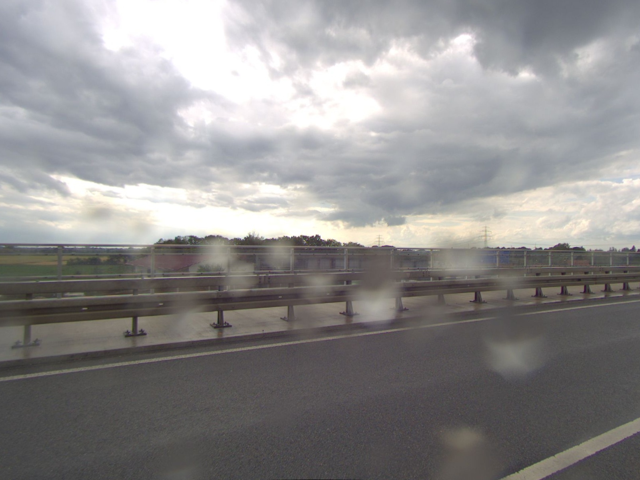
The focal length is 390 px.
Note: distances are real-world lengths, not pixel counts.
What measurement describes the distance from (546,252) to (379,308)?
41.2ft

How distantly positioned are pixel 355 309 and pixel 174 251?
179 inches

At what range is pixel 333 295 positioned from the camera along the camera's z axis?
7523 mm

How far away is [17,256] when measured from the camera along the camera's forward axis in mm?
7818

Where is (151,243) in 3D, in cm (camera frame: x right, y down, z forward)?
(-390, 9, 909)

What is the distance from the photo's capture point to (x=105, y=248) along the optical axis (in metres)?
8.58

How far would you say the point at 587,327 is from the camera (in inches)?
288

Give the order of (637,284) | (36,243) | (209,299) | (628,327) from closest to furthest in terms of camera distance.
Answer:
(209,299) < (628,327) < (36,243) < (637,284)

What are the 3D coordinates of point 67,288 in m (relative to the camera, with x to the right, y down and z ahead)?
(-3.56, 0.66, 5.54)

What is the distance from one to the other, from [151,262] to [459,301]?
746 centimetres

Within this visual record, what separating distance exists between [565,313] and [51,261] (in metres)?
10.9

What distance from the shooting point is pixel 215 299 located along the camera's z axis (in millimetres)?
6395

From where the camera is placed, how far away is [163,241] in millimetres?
9190

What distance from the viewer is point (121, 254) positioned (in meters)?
8.90

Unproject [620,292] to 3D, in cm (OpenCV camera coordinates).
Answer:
(938, 157, 1231)

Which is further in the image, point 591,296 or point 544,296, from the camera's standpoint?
point 591,296

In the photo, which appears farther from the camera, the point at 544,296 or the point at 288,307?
the point at 544,296

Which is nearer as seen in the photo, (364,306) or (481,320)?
(481,320)

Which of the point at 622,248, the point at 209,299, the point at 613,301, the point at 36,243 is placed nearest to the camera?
the point at 209,299

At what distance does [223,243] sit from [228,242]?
131 millimetres

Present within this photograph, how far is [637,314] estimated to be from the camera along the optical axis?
8576 millimetres

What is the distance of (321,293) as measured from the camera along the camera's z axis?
7400mm

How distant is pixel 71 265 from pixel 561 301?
11.7 metres
